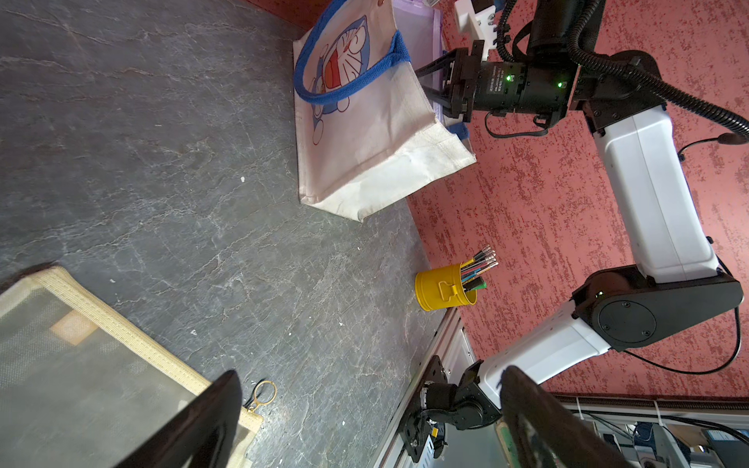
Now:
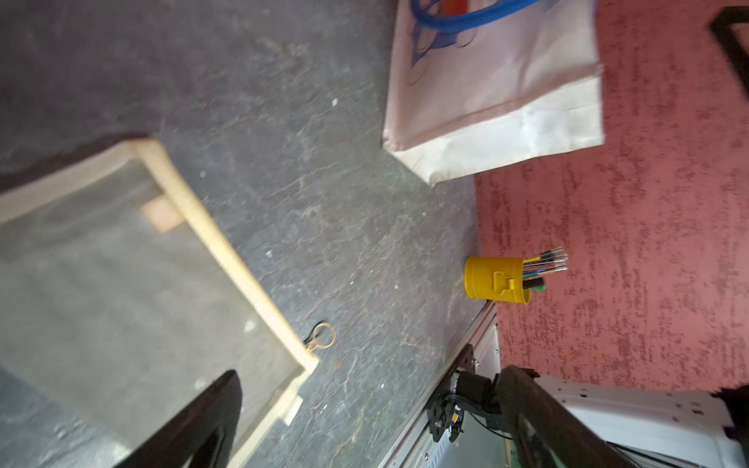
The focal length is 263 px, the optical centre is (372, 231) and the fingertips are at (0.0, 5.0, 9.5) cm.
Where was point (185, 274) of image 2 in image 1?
[104, 376]
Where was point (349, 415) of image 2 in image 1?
[310, 462]
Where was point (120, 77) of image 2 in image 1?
[16, 222]
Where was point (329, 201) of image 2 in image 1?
[252, 266]
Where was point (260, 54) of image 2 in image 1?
[157, 161]
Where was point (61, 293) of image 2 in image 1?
out of view
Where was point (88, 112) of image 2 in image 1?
out of view
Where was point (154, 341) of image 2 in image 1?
[79, 447]
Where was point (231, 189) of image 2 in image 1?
[144, 285]
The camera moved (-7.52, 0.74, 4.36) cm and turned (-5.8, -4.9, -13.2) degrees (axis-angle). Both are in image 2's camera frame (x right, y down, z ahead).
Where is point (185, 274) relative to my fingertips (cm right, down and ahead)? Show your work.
Same point in image 1: (104, 376)
Lens distortion: small
Corrected for the turn = (104, 376) rotated by (5.8, 4.9, 13.2) degrees = (135, 279)
Shift in x = 135 - 185 = -50 px
Pixels from centre = 135 - 372 = -237 px
Depth = (focal length * move right - pixels from centre * move ahead) / shift = (263 * (-7.52) - (-237) * 4.36) / (-50) = (-1977.76 - (-1033.32)) / (-50) = -944.44 / (-50) = 18.9 cm
Right of the camera ~ -13.4 cm
Down from the camera ~ 2.9 cm
From the fingertips = (right, down, depth) - fingertips = (-13.4, 2.9, 18.9) - (0.0, 5.0, 9.5) = (-13.4, -2.1, 9.4) cm
Would the fingertips close on that exact spot? no
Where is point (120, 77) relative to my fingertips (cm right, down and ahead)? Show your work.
Same point in image 1: (16, 222)
Lens distortion: small, but non-square pixels can throw off triangulation
Estimated depth ~ 16.8 cm
Right of the camera ~ -16.1 cm
Down from the camera ~ -9.3 cm
From the fingertips = (right, down, depth) - fingertips = (-16.1, -9.3, 16.8) - (0.0, 5.0, 9.5) = (-16.1, -14.3, 7.3) cm
Would the fingertips close on that exact spot? no
